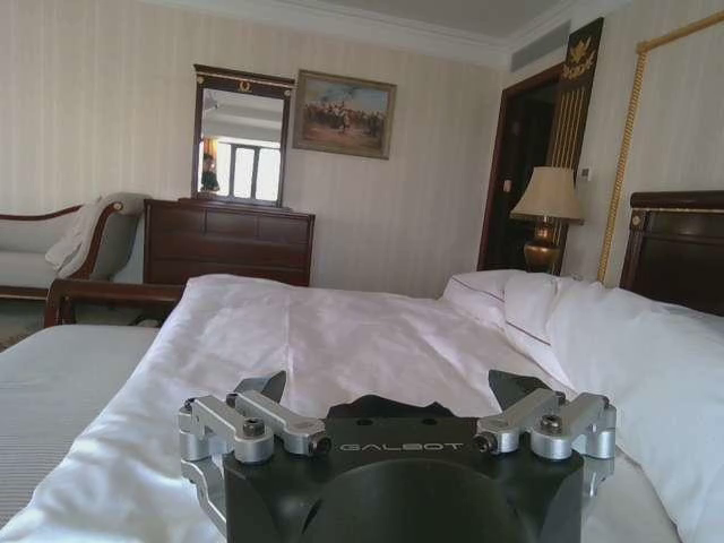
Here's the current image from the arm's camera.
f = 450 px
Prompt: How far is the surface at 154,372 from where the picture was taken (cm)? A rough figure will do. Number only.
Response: 81

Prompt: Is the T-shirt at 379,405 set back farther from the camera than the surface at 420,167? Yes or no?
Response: No

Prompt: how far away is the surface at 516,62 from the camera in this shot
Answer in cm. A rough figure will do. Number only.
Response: 362

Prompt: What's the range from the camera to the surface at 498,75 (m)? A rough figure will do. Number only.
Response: 3.82

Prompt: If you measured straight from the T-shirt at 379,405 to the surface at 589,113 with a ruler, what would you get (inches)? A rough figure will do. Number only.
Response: 109

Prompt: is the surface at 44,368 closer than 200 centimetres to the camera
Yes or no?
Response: Yes

